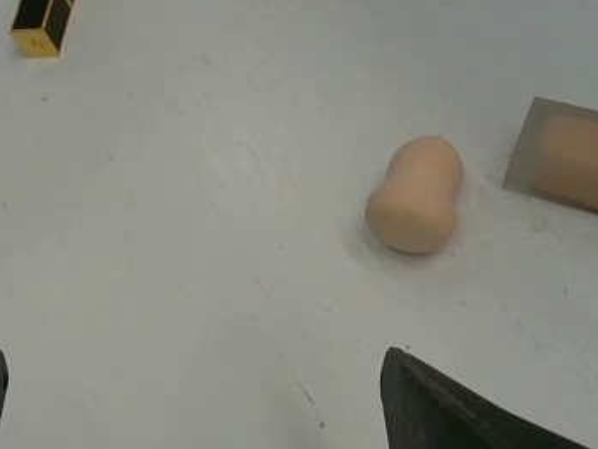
- What's the range from the camera to the surface at (x=53, y=177) in inches?
- Approximately 14.4 inches
- What's the range from the camera to the surface at (x=552, y=5) in inches?
- Approximately 14.7 inches
- What's the range from the camera to the surface at (x=23, y=395) in inches?
- Approximately 12.3 inches
- What's the range from the camera to the surface at (x=251, y=372) in inches?
- Approximately 12.0 inches
- What's the range from the camera to the surface at (x=405, y=268) in inches?
- Approximately 12.5 inches
- What's the range from the camera to the surface at (x=69, y=71) in inches?
- Approximately 15.8 inches
- What's the distance to the surface at (x=568, y=240) from the camera position in inches?
- Approximately 12.4 inches
